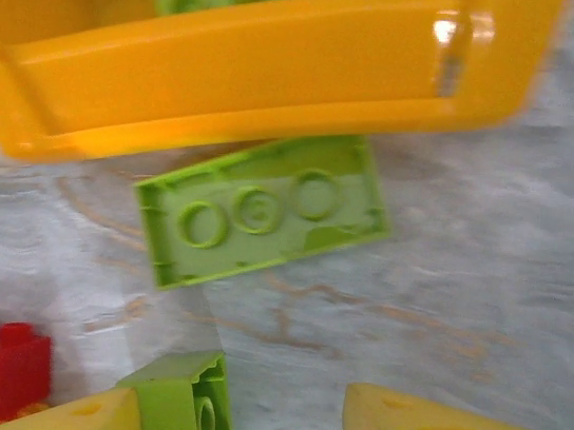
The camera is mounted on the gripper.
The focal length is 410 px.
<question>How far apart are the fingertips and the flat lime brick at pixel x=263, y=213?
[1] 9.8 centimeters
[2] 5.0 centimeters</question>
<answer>2</answer>
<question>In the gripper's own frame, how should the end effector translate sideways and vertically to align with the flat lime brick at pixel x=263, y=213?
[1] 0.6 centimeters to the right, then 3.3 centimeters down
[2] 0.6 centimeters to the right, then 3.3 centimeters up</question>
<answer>2</answer>
